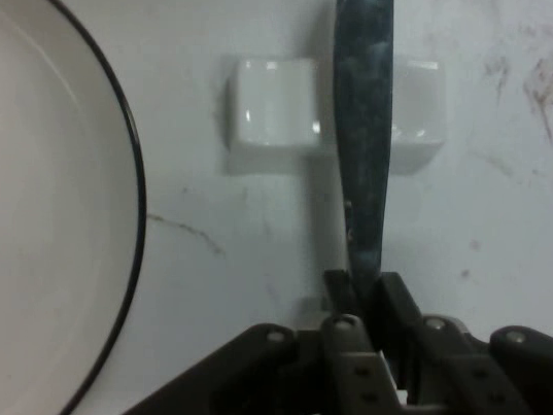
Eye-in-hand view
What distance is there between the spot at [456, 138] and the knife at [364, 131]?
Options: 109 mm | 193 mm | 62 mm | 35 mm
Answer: 62 mm
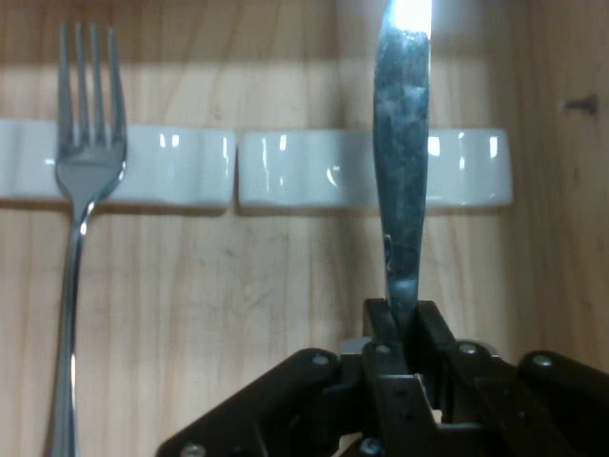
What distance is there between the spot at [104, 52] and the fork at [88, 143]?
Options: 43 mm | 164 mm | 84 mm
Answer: 43 mm
